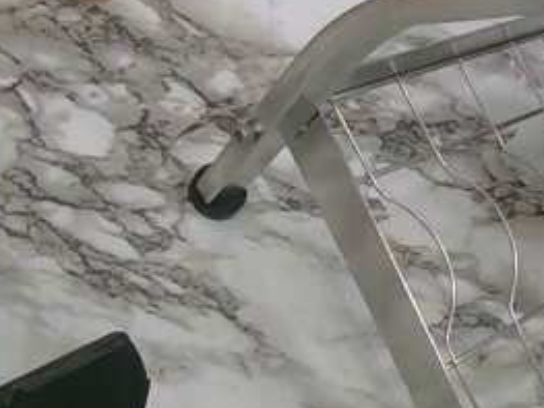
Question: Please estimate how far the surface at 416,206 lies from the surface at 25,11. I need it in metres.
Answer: around 0.187 metres

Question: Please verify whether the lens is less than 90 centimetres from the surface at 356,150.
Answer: yes

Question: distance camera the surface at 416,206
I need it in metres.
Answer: around 0.387 metres

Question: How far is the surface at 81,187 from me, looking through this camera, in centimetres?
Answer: around 32.9 centimetres

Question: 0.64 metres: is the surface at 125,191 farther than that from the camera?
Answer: no

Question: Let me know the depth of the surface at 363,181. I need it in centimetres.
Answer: around 38.0 centimetres

